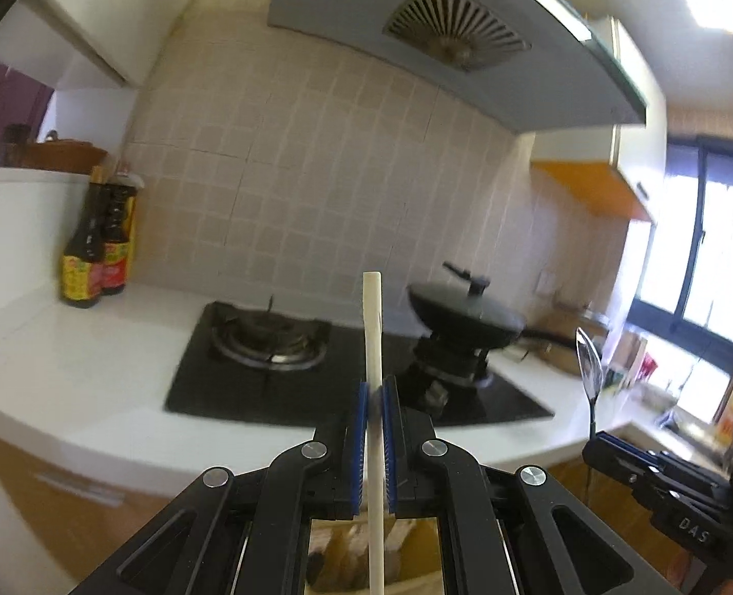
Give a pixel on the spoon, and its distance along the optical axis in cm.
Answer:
(589, 361), 42.6 cm

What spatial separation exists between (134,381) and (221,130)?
63.7 cm

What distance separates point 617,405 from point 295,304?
43.24 inches

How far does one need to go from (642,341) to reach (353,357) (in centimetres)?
119.9

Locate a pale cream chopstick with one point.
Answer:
(373, 330)

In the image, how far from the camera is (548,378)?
2.864 ft

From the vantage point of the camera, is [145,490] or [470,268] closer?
[145,490]

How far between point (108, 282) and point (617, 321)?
1.874m

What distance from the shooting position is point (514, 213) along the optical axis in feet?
3.350

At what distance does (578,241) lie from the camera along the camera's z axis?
1186 millimetres

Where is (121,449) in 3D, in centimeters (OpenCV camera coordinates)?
(-25.2, 15.0, 22.1)

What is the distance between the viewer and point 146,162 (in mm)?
617

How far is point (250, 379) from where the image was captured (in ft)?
1.437

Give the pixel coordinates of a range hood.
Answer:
[453, 38]

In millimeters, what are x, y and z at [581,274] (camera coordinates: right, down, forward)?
(1017, -122, 1246)

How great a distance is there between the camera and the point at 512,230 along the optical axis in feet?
3.409

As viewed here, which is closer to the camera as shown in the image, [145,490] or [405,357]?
[145,490]

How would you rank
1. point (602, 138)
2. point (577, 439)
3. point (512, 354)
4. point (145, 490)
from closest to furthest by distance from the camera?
point (145, 490) < point (577, 439) < point (602, 138) < point (512, 354)

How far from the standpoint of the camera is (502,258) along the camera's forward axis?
1.057 m

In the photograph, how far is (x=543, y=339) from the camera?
515mm
